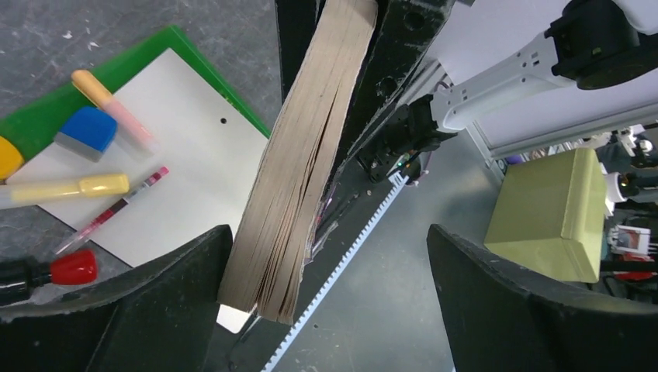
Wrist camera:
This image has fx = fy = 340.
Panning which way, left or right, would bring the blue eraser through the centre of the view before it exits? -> Left
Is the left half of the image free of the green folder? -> No
